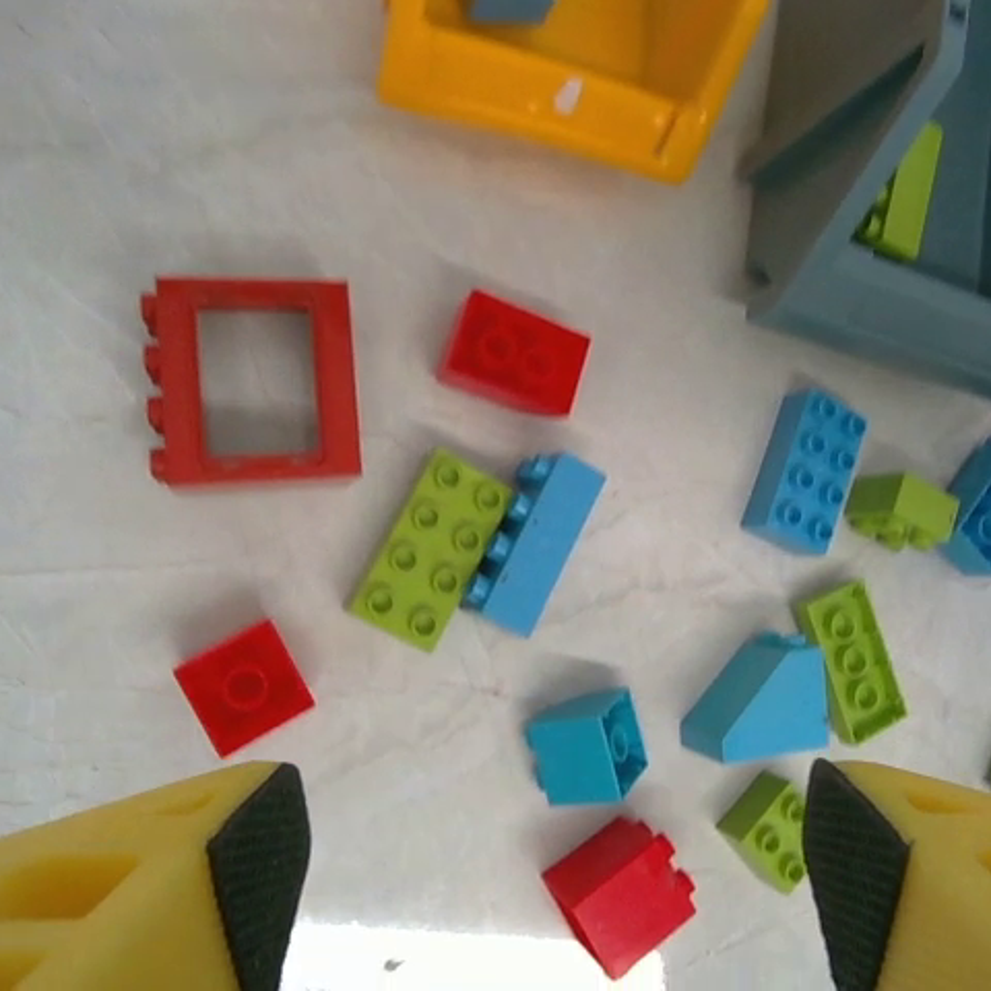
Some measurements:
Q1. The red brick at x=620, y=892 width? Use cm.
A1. I'd put it at 4.4 centimeters.

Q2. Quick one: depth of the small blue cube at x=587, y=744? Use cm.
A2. I'd estimate 28.1 centimeters.

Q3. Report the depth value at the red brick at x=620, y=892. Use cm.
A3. That's 27.6 centimeters.

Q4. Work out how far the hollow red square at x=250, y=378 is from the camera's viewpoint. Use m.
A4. Roughly 0.277 meters from the viewpoint.

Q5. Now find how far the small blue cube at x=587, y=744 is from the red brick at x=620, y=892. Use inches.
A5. Around 2.0 inches, point to point.

